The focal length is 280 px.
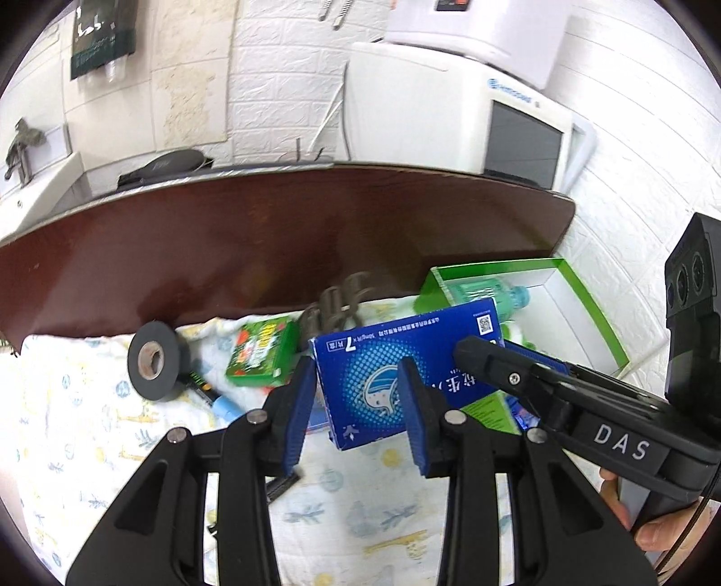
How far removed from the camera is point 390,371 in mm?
123

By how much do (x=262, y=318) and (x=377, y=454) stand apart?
162mm

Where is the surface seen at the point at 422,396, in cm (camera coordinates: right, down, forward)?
(2.0, 3.4, 8.7)

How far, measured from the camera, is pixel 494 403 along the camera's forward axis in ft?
0.65

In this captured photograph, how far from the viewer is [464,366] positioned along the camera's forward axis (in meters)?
0.12

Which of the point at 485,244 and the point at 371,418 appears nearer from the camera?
the point at 371,418

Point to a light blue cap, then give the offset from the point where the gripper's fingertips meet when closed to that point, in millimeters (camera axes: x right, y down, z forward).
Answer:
(227, 409), offset (-111, 60, 64)

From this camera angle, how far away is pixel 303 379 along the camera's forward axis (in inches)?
3.98

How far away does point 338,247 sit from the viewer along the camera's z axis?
223 mm

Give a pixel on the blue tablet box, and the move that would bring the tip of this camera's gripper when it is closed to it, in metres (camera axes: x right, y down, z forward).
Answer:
(351, 391), offset (-0.004, 0.007, -0.014)

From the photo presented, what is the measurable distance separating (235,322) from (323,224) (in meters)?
0.13

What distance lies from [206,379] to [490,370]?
9.18 inches

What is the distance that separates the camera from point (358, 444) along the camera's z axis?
110mm

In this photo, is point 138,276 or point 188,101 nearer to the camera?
point 138,276

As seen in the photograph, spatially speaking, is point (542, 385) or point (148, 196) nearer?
point (542, 385)

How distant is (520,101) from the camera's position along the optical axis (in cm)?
20.9

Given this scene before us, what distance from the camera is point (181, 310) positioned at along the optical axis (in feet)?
0.70

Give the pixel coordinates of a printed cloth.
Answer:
[81,433]

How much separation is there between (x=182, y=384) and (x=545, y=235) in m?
0.45

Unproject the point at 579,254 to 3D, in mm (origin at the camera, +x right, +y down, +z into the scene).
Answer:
(333, -64, 324)
